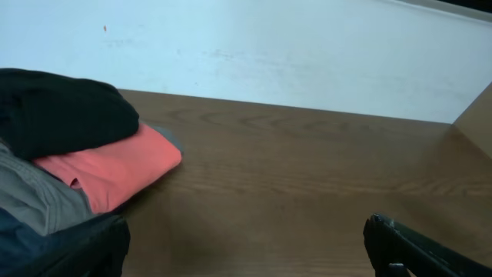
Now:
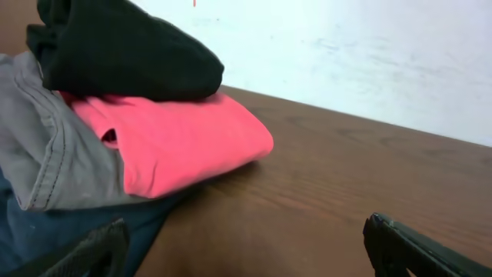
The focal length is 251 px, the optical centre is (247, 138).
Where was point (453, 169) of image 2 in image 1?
[317, 137]
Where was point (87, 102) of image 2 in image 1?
[49, 160]
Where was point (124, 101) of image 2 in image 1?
[74, 154]
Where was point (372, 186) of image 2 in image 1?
[258, 162]
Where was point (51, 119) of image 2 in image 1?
[33, 180]
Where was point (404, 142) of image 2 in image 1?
[288, 121]
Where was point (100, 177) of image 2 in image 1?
[77, 208]
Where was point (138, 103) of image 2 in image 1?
[84, 153]
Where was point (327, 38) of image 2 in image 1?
[223, 49]
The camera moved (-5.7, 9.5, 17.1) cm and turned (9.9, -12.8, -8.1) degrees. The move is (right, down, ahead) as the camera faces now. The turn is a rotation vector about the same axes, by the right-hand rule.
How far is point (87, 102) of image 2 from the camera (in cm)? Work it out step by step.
In image 1: (49, 160)
Lens distortion: small
With the camera's turn undone = (49, 160) rotated by (-9.9, 12.8, 8.1) degrees = (121, 177)
Disparity in y = 177 - 102 = 75 px
Pixels from centre = 177 - 138 = 39 px
Depth = (focal length * move down - pixels from centre * move ahead) / disparity = (251 * 9.5 - 39 * 17.1) / 75 = (2384.5 - 666.9) / 75 = 1717.6 / 75 = 22.9 cm
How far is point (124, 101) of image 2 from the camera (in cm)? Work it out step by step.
In image 1: (74, 154)
Lens distortion: small
With the camera's turn undone = (74, 154) rotated by (-9.9, 12.8, 8.1) degrees = (141, 175)
Disparity in y = 175 - 101 = 74 px
Pixels from centre = 175 - 138 = 37 px
Depth = (focal length * move down - pixels from centre * move ahead) / disparity = (251 * 9.5 - 37 * 17.1) / 74 = (2384.5 - 632.7) / 74 = 1751.8 / 74 = 23.7 cm
